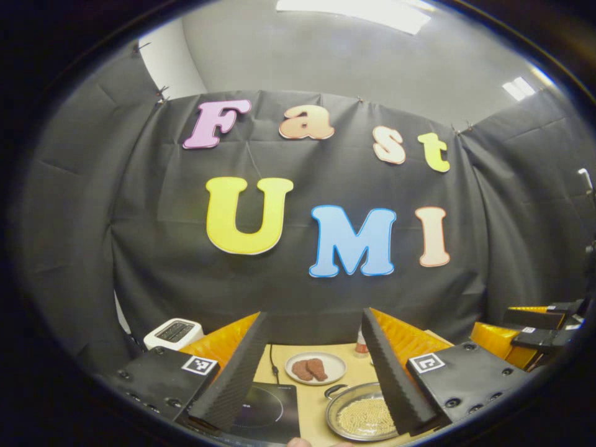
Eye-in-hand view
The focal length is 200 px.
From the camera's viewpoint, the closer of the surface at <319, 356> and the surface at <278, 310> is the surface at <319, 356>.
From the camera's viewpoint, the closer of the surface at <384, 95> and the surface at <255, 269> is the surface at <255, 269>.
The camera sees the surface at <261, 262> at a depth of 733 mm.
